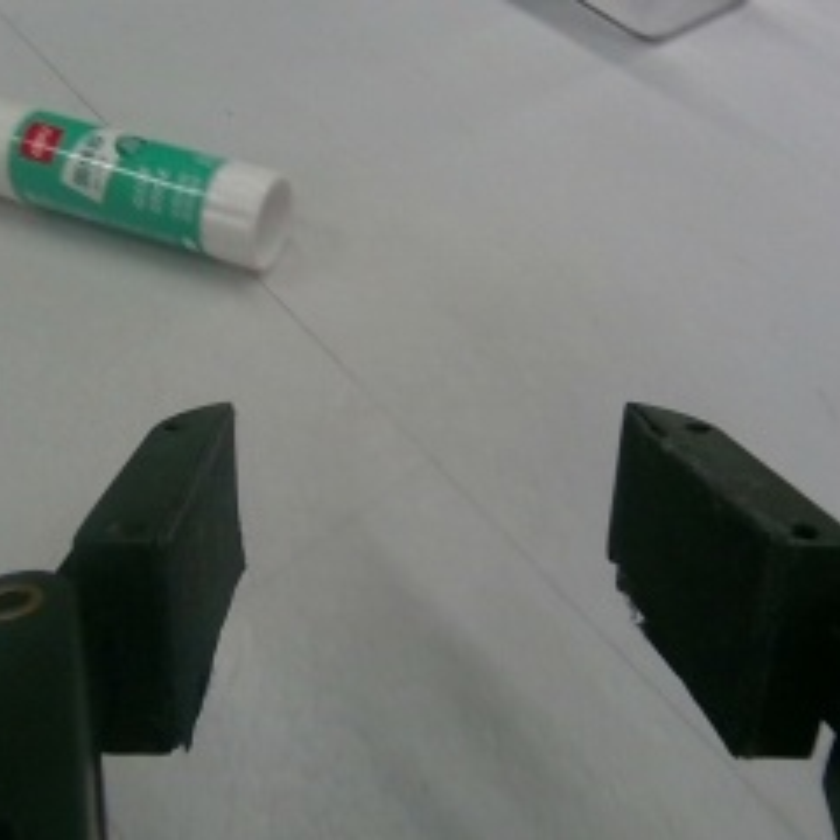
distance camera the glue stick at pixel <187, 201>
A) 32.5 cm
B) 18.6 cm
B
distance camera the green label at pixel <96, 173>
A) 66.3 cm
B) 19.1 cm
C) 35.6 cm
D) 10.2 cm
B
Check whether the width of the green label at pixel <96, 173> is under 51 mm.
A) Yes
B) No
A
